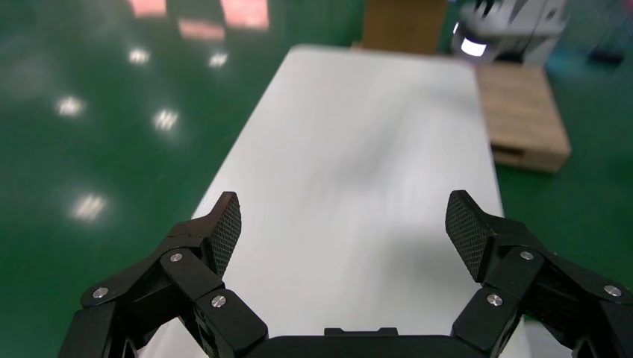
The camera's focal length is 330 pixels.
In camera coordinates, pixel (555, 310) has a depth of 9.8 centimetres.
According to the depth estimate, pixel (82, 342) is 7.5 centimetres from the camera.
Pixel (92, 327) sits 7.9 centimetres from the camera.
